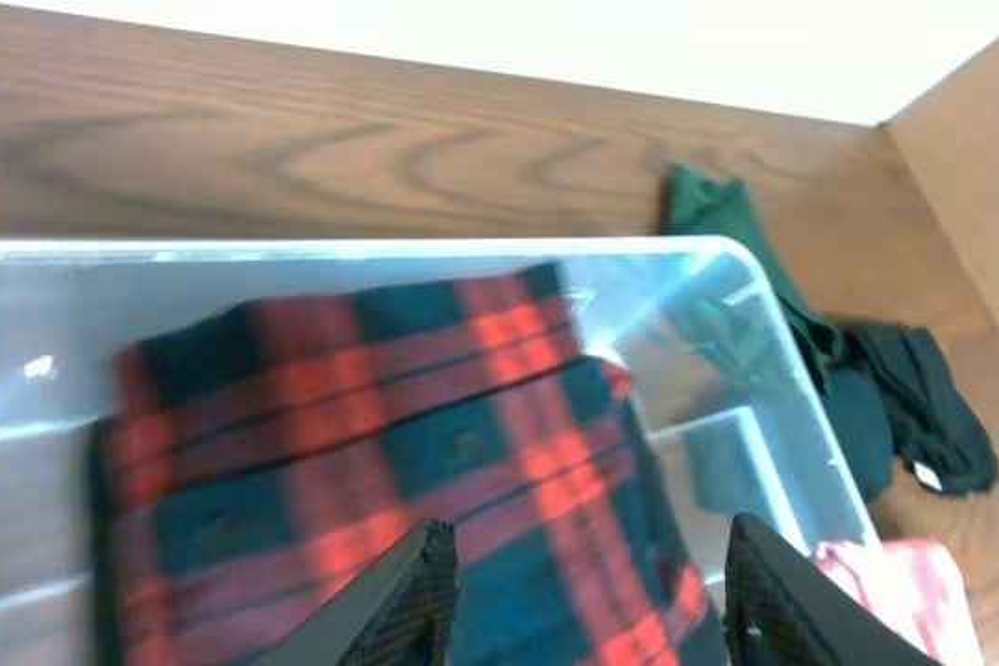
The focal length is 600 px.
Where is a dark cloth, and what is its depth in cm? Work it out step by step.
Pixel: (938, 433)
Edge pixels: (874, 324), (969, 491)
Span in pixels = √((969 − 874)² + (491 − 324)²) = 192 px
Actual span ≈ 19.9 cm
Distance = focal length × actual span ÷ span in pixels = 600 × 19.9 ÷ 192 = 62.2 cm
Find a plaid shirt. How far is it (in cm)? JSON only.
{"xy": [335, 417], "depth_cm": 20.7}
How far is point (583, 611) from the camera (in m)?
0.232
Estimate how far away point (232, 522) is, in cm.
18.4
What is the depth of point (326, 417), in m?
0.205
